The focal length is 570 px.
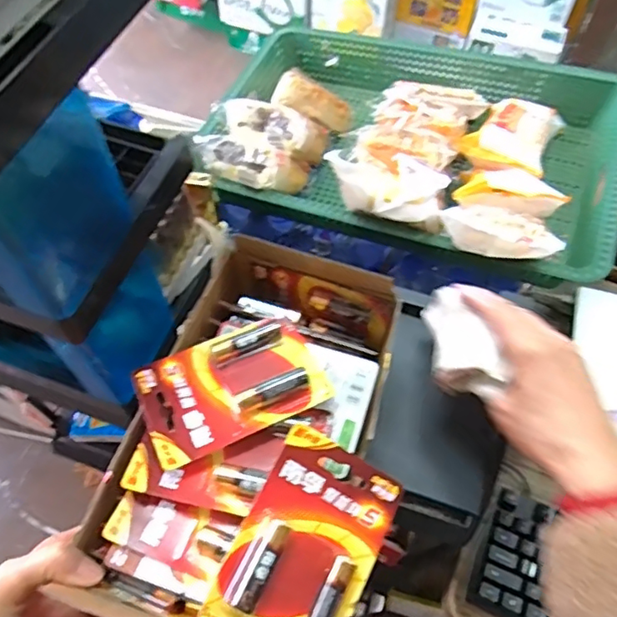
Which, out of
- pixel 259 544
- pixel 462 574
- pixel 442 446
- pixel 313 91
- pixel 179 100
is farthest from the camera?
pixel 179 100

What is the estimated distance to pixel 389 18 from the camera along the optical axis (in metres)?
1.74

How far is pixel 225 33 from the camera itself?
82.24 inches

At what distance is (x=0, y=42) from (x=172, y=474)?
0.25 metres

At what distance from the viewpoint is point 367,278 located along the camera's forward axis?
1.382 ft

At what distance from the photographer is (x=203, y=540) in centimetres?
33.0

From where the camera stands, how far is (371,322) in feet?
1.47

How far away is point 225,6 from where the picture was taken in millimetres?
1876

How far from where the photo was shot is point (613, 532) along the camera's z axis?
28.5 centimetres

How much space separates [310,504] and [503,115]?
0.60 m

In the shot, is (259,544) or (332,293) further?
(332,293)

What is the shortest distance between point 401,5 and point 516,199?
1.39 metres

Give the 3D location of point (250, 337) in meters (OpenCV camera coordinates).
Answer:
(-0.040, 0.020, 0.389)

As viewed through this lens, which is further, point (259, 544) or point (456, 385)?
point (456, 385)

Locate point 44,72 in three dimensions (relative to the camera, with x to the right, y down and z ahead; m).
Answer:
(-0.121, -0.108, 0.259)

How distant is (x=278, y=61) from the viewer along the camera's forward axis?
86.3cm

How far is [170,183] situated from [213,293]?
87mm

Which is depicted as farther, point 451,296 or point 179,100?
point 179,100

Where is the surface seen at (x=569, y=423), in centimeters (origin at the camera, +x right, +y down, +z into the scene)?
(15.2, 6.8, 33.1)

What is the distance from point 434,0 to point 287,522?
179.2 centimetres

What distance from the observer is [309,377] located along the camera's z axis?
1.238 feet

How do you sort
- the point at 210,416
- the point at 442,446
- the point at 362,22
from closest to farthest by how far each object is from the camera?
the point at 210,416 → the point at 442,446 → the point at 362,22

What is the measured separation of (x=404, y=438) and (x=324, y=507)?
0.14 m
